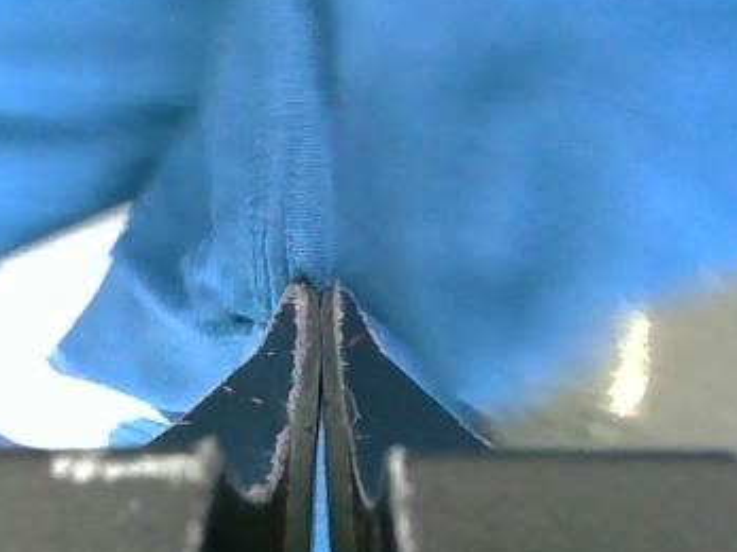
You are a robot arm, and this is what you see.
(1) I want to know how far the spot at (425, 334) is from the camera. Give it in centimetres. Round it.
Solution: 20 cm.
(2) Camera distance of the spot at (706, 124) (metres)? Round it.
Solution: 0.20 m.
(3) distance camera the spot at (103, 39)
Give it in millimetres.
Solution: 183 mm.
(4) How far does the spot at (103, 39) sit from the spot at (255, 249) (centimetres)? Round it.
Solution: 7 cm.
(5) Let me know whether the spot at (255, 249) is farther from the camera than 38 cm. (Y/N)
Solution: N.
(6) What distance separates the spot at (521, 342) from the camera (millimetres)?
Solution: 203 mm.
